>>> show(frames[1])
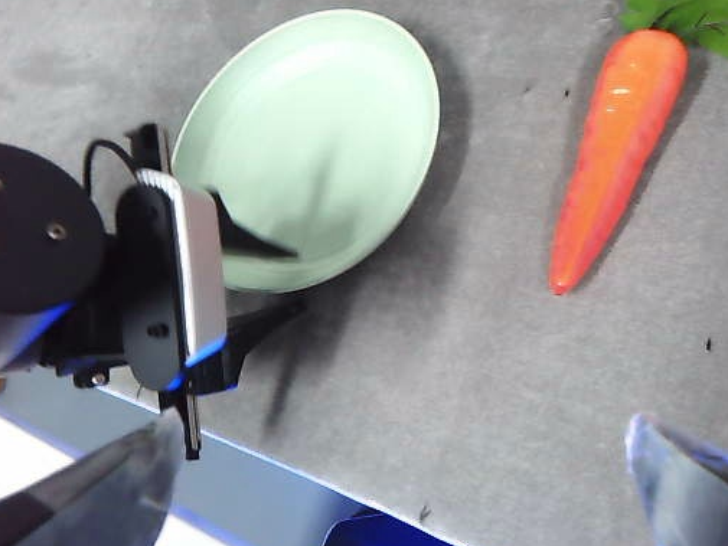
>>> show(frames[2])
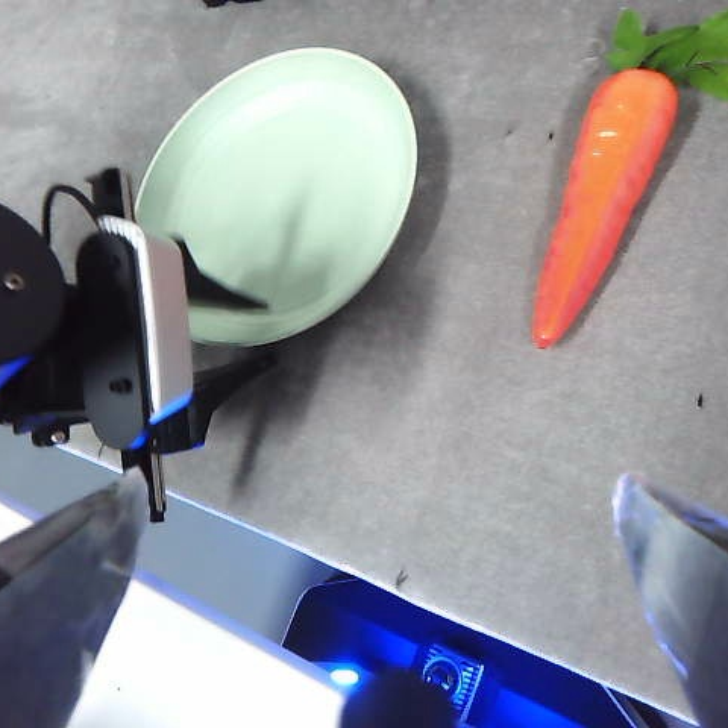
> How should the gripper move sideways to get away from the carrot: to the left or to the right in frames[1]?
Left
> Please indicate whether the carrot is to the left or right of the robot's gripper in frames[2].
Right
